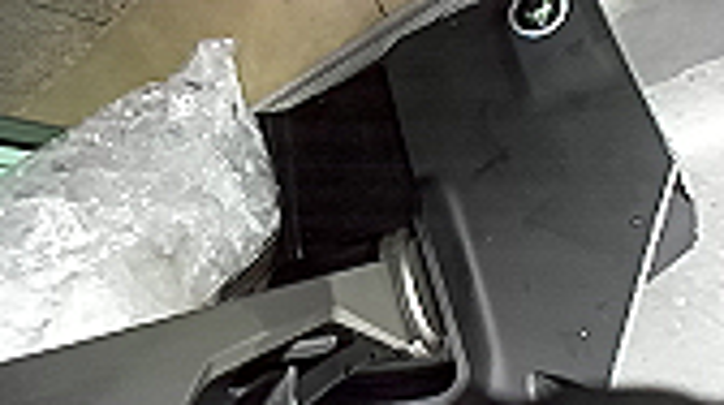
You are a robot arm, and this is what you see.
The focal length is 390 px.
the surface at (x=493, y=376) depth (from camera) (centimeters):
38.0
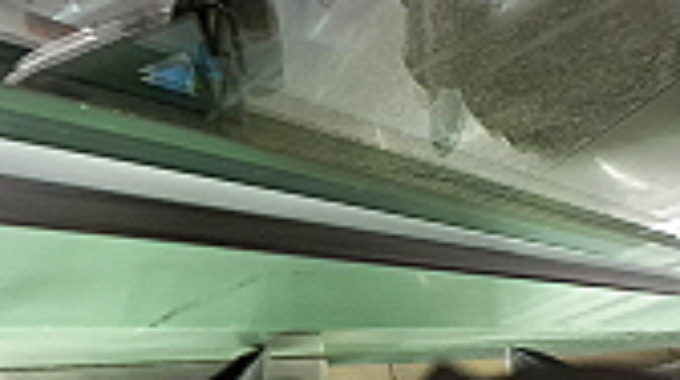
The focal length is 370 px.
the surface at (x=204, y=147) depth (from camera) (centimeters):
16.0
